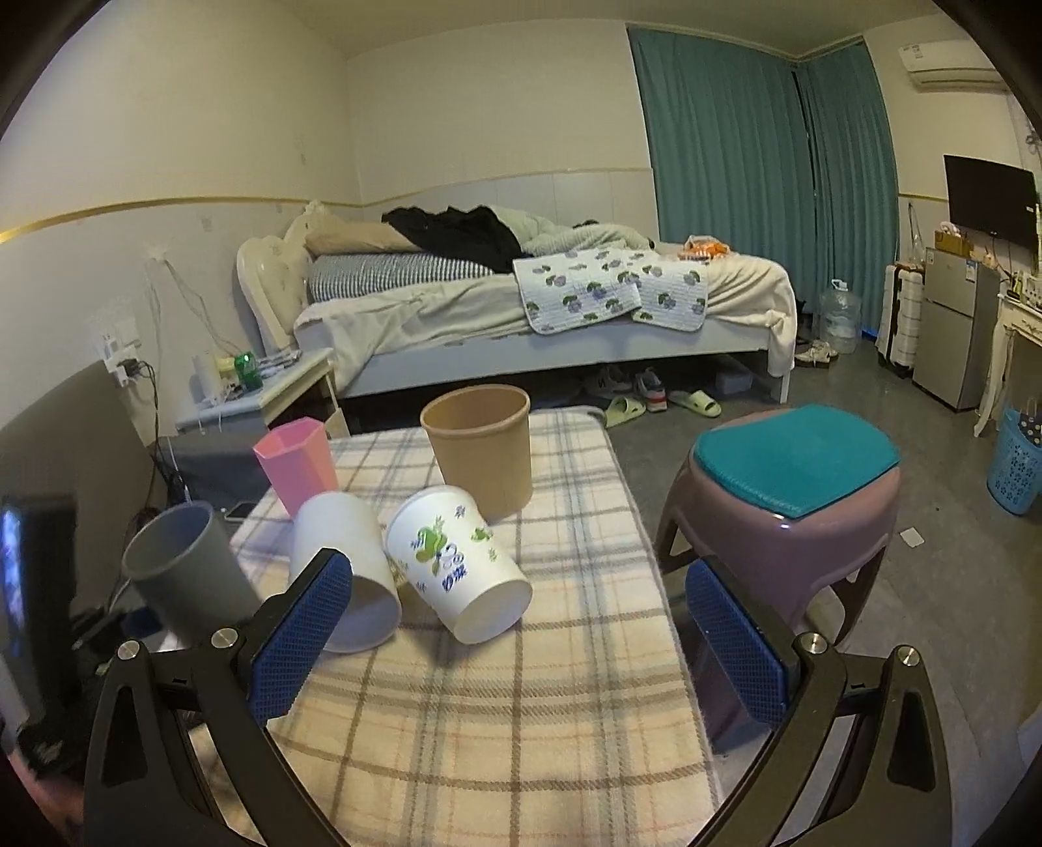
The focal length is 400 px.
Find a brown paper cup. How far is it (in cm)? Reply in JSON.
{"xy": [479, 450], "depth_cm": 29.1}
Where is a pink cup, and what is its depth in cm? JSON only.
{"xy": [297, 463], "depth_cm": 28.7}
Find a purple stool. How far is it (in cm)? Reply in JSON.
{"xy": [773, 550], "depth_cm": 33.0}
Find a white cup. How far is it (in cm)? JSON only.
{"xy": [342, 527], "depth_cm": 23.6}
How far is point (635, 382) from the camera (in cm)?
159.7
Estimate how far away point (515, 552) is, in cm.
28.6
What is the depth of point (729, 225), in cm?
244.4
